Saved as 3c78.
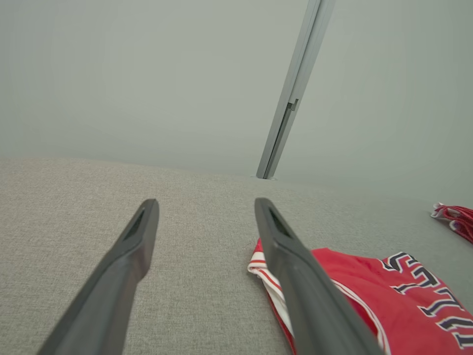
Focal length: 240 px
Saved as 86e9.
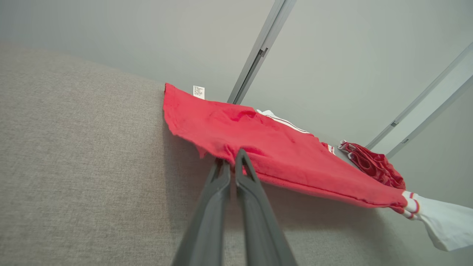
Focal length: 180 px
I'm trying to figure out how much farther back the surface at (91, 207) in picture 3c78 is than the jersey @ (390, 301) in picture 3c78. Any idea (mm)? 56 mm.
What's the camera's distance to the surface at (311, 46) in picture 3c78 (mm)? 661 mm.
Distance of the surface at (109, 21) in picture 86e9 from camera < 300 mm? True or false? False.
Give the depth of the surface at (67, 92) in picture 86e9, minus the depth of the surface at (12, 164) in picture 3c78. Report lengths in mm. -120 mm.
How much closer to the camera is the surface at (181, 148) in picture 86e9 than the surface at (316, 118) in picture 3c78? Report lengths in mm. 522 mm.
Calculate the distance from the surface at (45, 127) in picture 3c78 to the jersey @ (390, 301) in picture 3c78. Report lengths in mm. 793 mm.
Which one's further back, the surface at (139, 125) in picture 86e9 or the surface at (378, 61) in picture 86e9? The surface at (378, 61) in picture 86e9.
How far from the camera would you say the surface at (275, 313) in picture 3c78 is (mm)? 226 mm.
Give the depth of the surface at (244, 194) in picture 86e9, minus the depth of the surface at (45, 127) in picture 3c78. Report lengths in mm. -529 mm.
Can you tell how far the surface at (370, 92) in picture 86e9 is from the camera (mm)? 899 mm.
